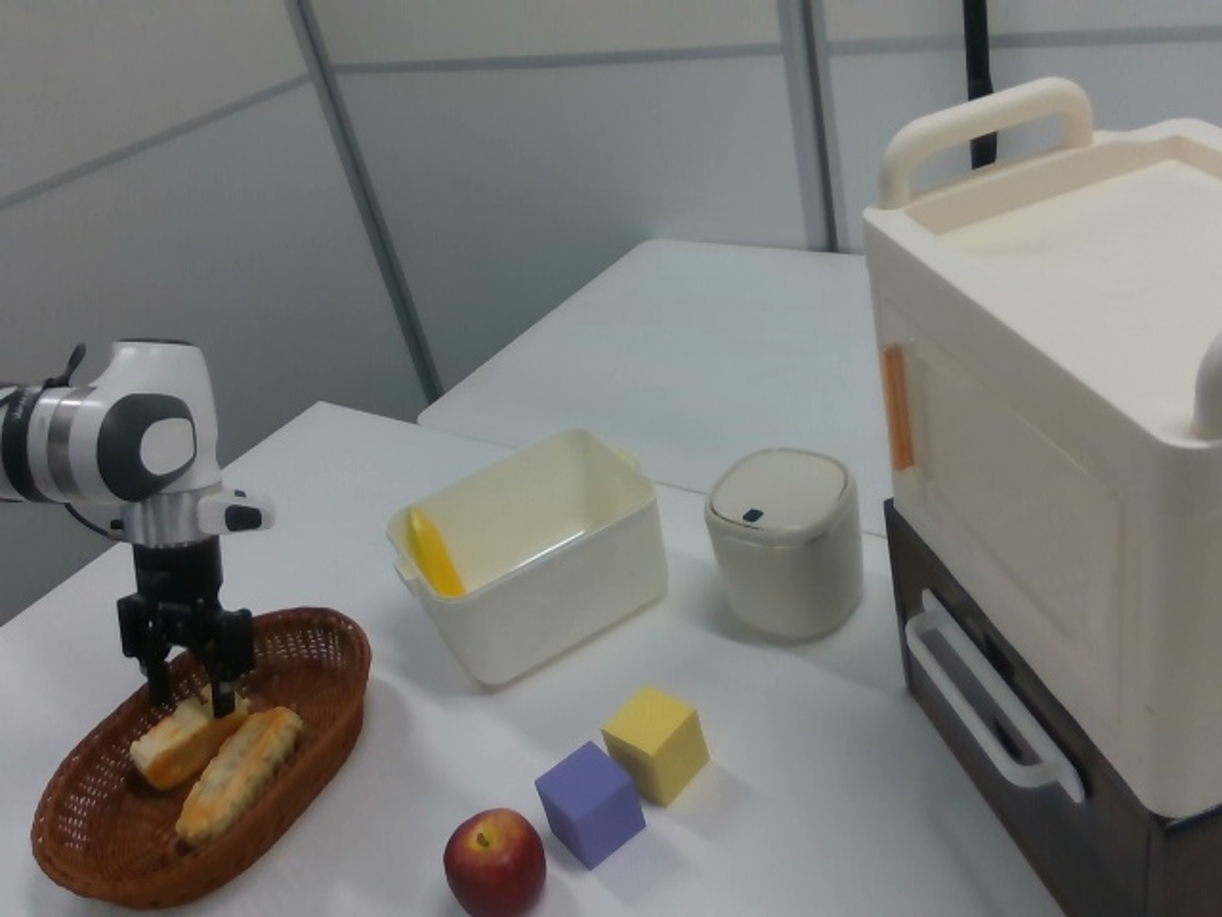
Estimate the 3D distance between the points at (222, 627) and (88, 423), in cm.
23.4
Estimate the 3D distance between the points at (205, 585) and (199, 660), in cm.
7.0
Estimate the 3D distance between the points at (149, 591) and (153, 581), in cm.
1.0
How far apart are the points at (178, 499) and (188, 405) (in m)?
0.08
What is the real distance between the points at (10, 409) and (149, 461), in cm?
12.0
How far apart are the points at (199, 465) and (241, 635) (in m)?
0.16
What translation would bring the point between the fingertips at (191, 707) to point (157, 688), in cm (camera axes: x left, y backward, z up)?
3.6, -0.8, 1.7
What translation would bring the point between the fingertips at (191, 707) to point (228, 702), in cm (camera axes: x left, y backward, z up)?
-4.4, 2.9, 1.2
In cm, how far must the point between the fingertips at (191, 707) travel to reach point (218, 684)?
5.6
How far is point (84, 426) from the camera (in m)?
0.93
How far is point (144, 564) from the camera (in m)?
1.05
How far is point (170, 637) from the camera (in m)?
1.09
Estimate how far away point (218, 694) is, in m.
1.08
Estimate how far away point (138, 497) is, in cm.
96.3
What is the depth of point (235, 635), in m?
1.06
